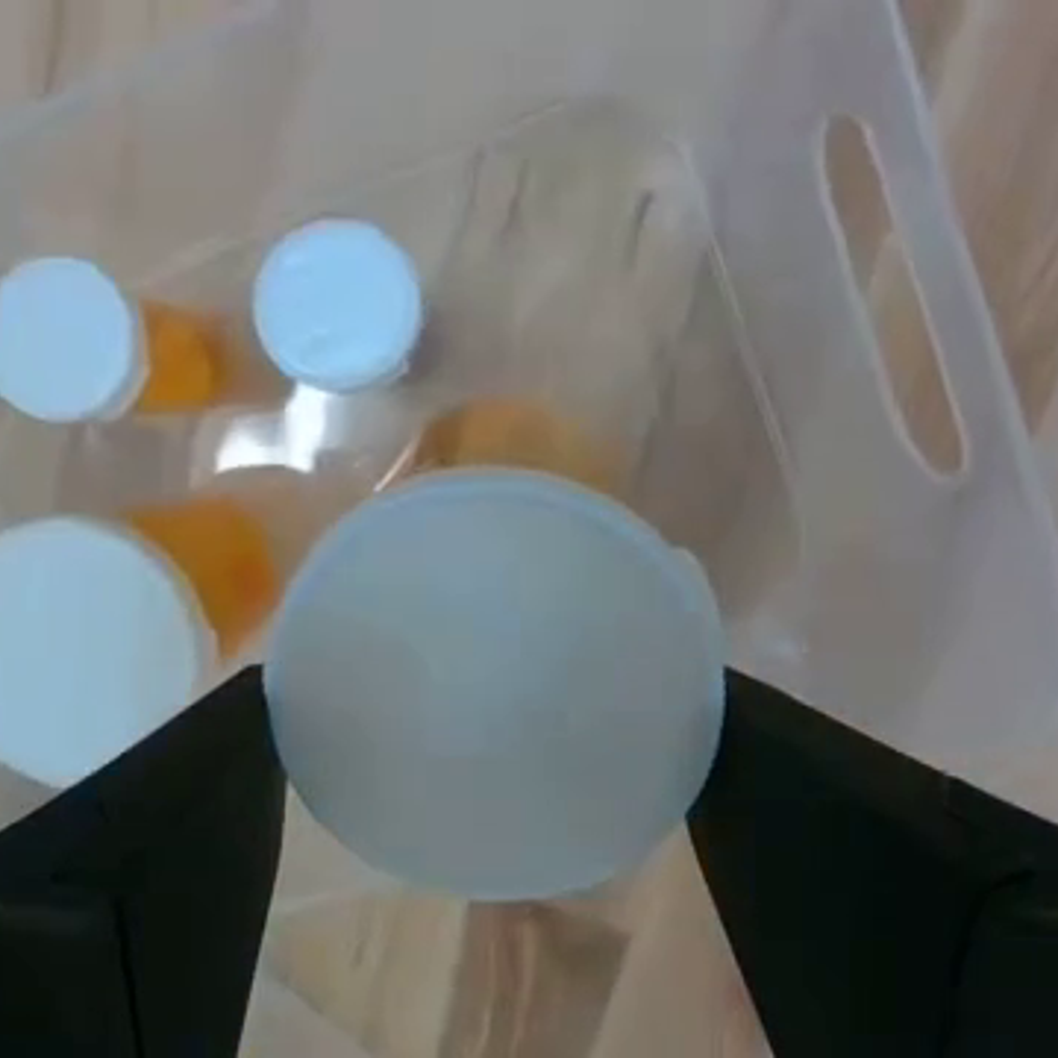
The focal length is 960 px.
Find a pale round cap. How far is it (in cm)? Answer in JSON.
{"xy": [63, 333], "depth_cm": 14.7}
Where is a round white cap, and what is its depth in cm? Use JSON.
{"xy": [336, 280], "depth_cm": 14.2}
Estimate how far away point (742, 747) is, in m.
0.087
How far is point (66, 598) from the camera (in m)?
0.144
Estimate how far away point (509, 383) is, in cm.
20.8
